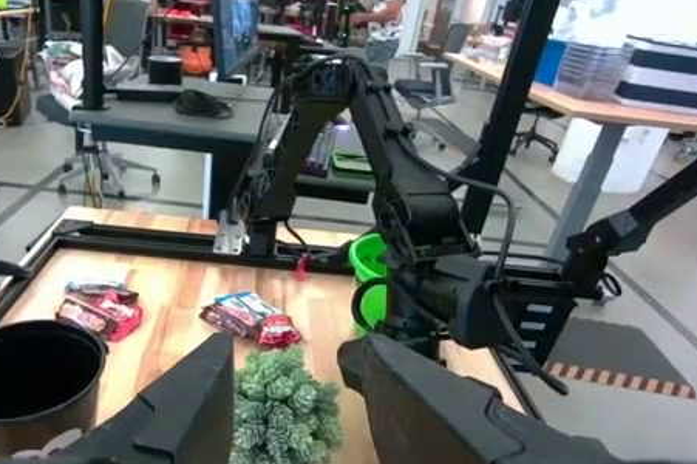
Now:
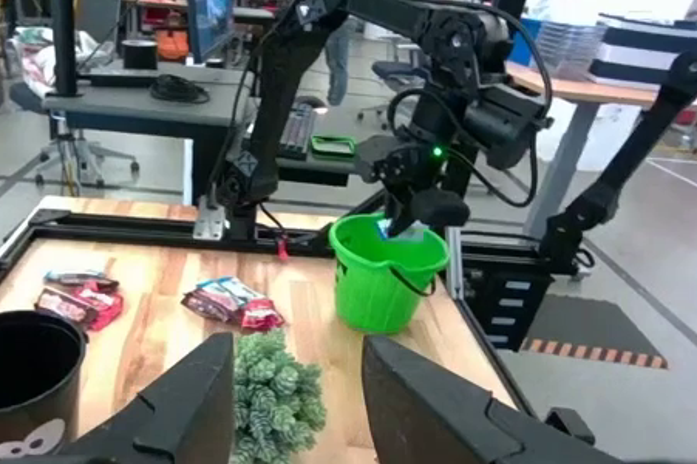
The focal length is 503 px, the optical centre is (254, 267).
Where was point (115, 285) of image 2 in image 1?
[134, 296]
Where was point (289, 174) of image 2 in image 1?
[309, 190]
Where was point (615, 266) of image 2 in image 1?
[641, 291]
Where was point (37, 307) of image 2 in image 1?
[58, 316]
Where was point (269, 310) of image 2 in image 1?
[287, 326]
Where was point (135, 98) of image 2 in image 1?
[159, 112]
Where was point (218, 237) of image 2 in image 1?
[238, 252]
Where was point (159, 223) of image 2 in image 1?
[180, 236]
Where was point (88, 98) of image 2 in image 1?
[114, 111]
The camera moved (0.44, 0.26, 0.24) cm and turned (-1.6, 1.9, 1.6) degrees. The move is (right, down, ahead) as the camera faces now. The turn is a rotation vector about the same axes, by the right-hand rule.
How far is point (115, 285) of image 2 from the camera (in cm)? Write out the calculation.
Match in image 1: (134, 296)
Lens distortion: small
Corrected for the turn = (134, 296) rotated by (1.6, -1.9, -1.6) degrees = (117, 286)
Shift in x = 117 - 115 = 2 px, too small to triangulate
Depth ≈ 75.9 cm
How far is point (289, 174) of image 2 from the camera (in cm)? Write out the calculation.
Match in image 1: (309, 190)
Lens distortion: small
Corrected for the turn = (309, 190) rotated by (1.6, -1.9, -1.6) degrees = (290, 175)
Shift in x = 290 - 289 = 1 px, too small to triangulate
Depth ≈ 117.9 cm
